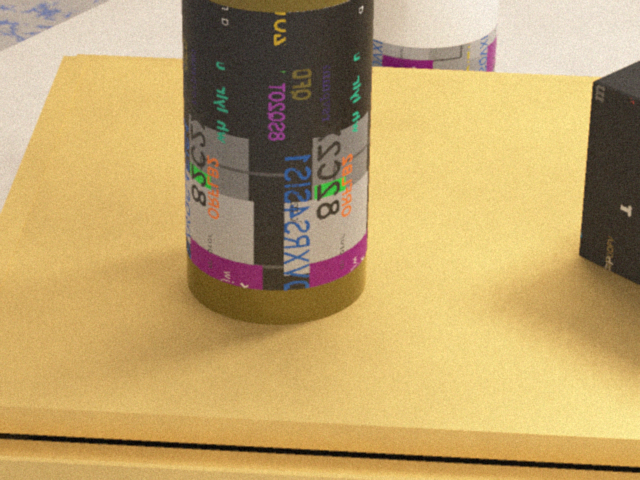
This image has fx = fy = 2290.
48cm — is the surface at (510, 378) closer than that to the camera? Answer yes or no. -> no
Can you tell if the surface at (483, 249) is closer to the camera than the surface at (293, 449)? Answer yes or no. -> yes
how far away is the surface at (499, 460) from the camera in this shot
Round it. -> approximately 105cm
